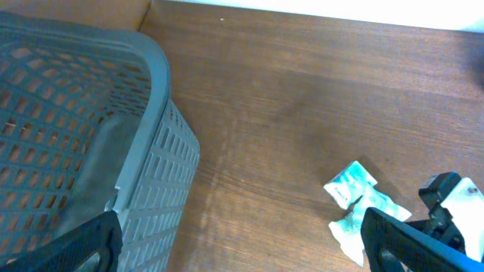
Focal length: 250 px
real length of the packet at (345, 187) in centimeters? A rough figure will do. Say it as you would aloud.
Answer: seven centimetres
Let me check the distance from the grey slatted basket at (100, 147) to the packet at (345, 187). In centimeters, please. A rough figure will do. Say it as you would aloud.
Answer: fifty centimetres
From this photo, how wide is the packet at (345, 187) in centimeters? A rough figure will do. Say it as you would aloud.
Answer: five centimetres
Please report the distance between the lens and the packet at (345, 187). In centimeters, please. A rough figure will do. Say it as you would aloud.
Answer: forty-two centimetres
